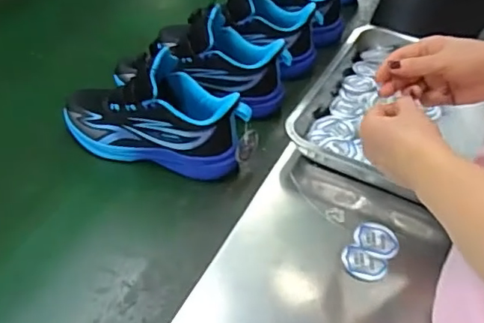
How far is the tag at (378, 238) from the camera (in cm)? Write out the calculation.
Edge pixels: (354, 230), (398, 251)
Physical size across the line of sight ~ 5.7 cm
Apparent size = sqrt((398 - 354)**2 + (251 - 230)**2) = 49 px
Focal length ~ 530 px
Depth = focal length * physical size / apparent size = 530 * 5.7 / 49 = 61.7 cm
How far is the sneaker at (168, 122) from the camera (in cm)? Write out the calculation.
Edge pixels: (69, 97), (243, 136)
Physical size across the line of sight ~ 24.6 cm
Apparent size = sqrt((243 - 69)**2 + (136 - 97)**2) = 178 px
Depth = focal length * physical size / apparent size = 530 * 24.6 / 178 = 73.2 cm
